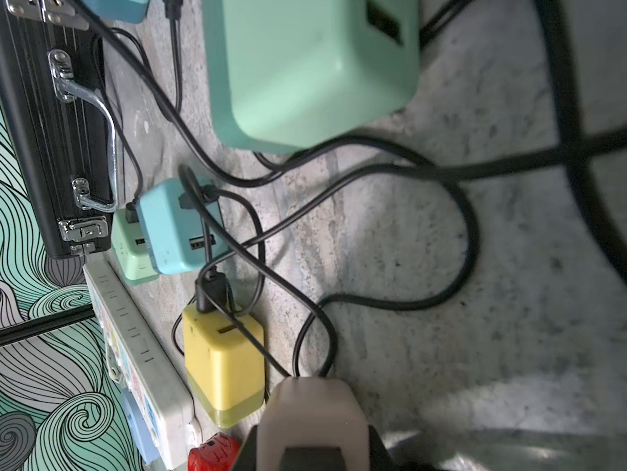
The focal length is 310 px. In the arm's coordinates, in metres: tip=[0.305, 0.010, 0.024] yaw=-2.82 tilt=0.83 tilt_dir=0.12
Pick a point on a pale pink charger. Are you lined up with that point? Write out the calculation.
Pale pink charger: at (308, 415)
Spot straight below the gripper: (360, 403)
Offset right in the image ≈ 0.011 m, ignoring height (the point only appears left of the landing spot because of the viewpoint)
Offset up in the image ≈ 0.023 m, ignoring height (the point only appears below the landing spot because of the viewpoint)
Image right, in the arm's axes = (cos(yaw), sin(yaw)) = (cos(-2.82), sin(-2.82)) = (-0.949, -0.316)
Image up, in the arm's axes = (-sin(yaw), cos(yaw)) = (0.316, -0.949)
Move = offset right × image right + offset up × image up = 0.011 × (-0.949, -0.316) + 0.023 × (0.316, -0.949) = (-0.003, -0.025) m
New position = tip + move = (0.305, 0.010) + (-0.003, -0.025) = (0.302, -0.015) m
Distance to move = √((-0.003)² + (-0.025)²) = 0.025 m
Lined up (within 0.02 m)? 0.025 ≥ 0.02, so no
